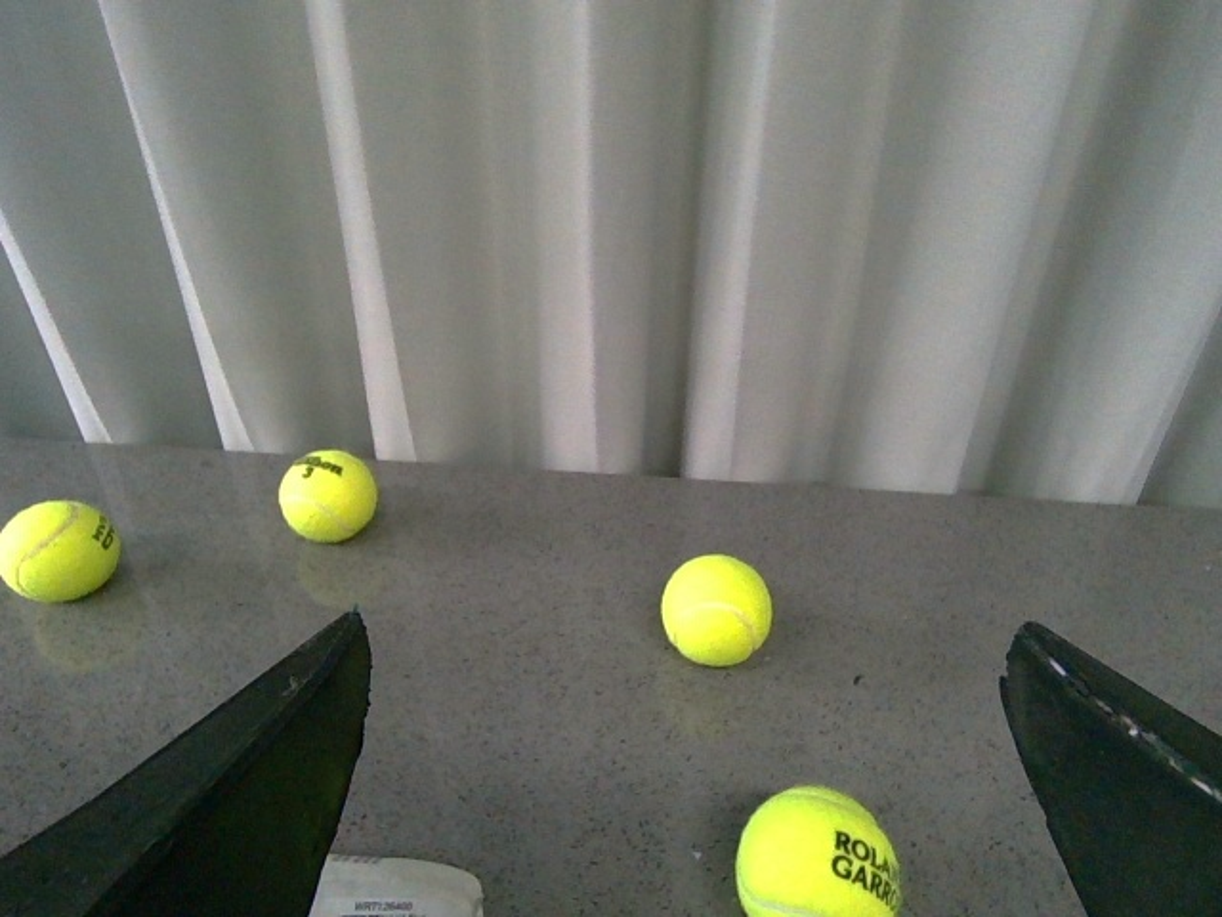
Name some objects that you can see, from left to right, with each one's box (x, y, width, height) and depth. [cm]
1. yellow tennis ball: [0, 501, 120, 101], 49.4 cm
2. yellow tennis ball: [279, 449, 99, 94], 55.4 cm
3. yellow tennis ball: [661, 554, 110, 113], 44.3 cm
4. yellow tennis ball: [735, 785, 166, 132], 29.9 cm

